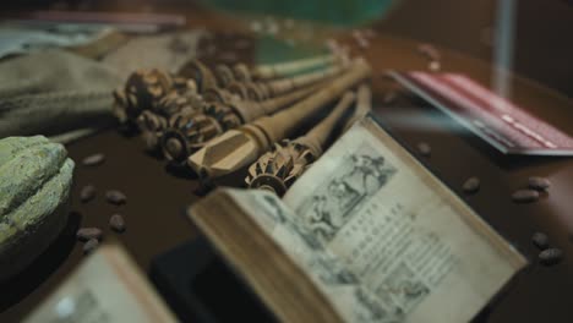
I want to know how far the wooden chocolate whisk at (268, 127) is from the camera. [inches] 42.1 inches
